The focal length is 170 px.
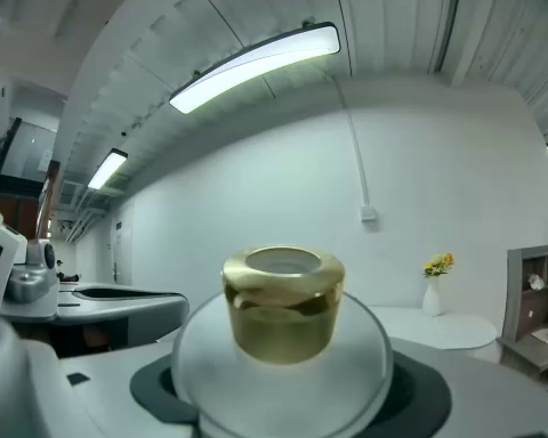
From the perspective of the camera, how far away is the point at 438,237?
77.5 centimetres

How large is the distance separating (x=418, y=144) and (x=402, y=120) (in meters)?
0.22

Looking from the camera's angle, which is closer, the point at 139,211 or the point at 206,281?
the point at 206,281

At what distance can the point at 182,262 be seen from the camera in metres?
1.58

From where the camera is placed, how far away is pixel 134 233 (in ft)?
7.08

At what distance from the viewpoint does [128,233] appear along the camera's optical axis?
2.25 m

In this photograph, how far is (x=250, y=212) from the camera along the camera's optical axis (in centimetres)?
133.5

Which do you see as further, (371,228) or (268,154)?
(268,154)

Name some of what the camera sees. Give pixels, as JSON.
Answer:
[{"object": "gold cap", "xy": [284, 305]}]

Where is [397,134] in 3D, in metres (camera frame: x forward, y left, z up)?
(0.996, -0.840, 0.618)

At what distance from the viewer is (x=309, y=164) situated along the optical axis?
1212 millimetres

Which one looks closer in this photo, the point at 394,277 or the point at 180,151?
the point at 394,277

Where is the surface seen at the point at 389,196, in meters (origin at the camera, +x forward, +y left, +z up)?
(0.949, -0.713, 0.156)

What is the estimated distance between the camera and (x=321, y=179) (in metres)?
1.16

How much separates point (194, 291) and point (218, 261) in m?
0.42

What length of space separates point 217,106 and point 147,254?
6.191 feet

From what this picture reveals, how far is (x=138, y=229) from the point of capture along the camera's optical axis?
2.10 metres

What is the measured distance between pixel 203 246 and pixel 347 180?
50.59 inches
